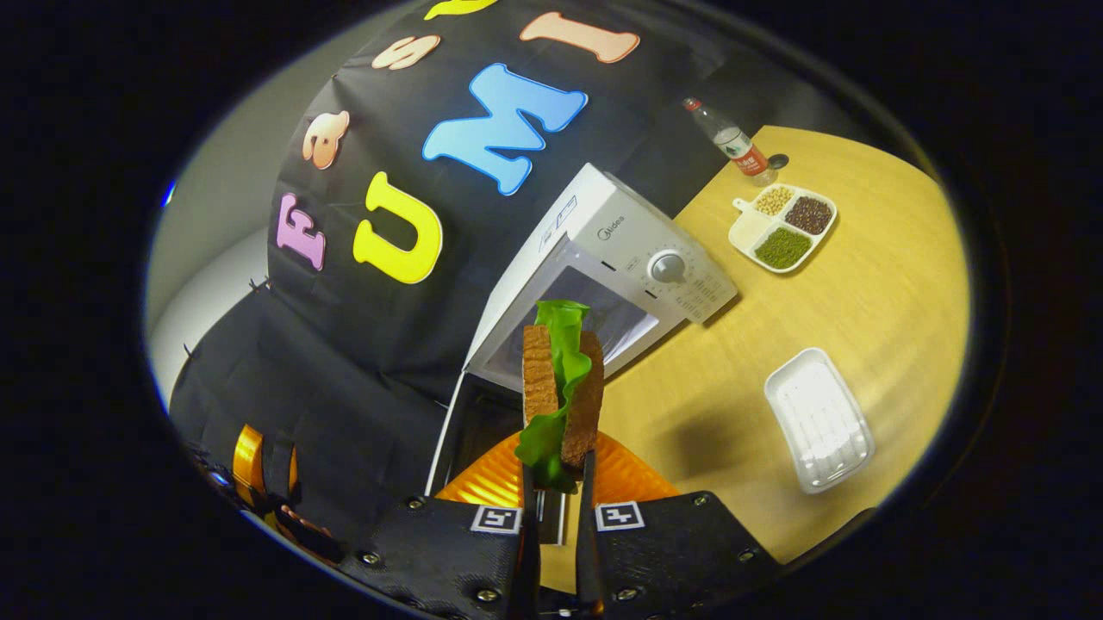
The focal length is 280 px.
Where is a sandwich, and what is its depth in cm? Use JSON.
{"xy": [569, 367], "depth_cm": 11.7}
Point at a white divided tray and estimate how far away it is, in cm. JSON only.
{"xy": [756, 225], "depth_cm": 32.5}
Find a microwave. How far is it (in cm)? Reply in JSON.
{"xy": [607, 257], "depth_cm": 29.2}
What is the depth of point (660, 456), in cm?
31.7
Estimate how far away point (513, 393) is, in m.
0.474
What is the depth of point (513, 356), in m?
0.479
